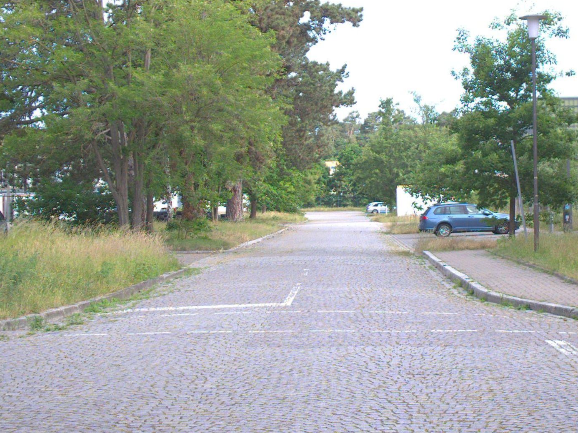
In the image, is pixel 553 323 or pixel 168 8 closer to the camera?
pixel 553 323

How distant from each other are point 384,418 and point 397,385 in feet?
5.86

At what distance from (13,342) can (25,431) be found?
6669mm

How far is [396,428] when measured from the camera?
30.1 feet

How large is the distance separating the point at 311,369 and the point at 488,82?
1277 inches

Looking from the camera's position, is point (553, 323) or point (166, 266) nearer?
point (553, 323)

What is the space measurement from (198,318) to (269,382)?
6.71m

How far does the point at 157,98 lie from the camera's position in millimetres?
46385

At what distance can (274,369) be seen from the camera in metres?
12.7

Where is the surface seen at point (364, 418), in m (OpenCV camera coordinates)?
(0.51, 1.36, 9.64)

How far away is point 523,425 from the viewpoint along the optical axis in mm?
9242

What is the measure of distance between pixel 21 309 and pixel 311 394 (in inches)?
322

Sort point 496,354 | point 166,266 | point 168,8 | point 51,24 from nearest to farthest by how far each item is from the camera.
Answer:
1. point 496,354
2. point 166,266
3. point 168,8
4. point 51,24

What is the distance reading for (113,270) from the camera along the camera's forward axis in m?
25.3

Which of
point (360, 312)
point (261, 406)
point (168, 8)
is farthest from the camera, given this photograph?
point (168, 8)

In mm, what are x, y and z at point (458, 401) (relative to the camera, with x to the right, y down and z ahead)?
(1242, 1345, 10449)

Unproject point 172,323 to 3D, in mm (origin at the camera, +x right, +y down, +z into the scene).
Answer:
(-1445, 1322, 17765)

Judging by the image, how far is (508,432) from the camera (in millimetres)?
8973

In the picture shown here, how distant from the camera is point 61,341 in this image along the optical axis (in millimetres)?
15625

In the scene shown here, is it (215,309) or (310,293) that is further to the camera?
(310,293)

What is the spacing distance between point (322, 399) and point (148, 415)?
1.40 metres

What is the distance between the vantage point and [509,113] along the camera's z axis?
42.4 meters

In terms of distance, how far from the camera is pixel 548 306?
20.8m
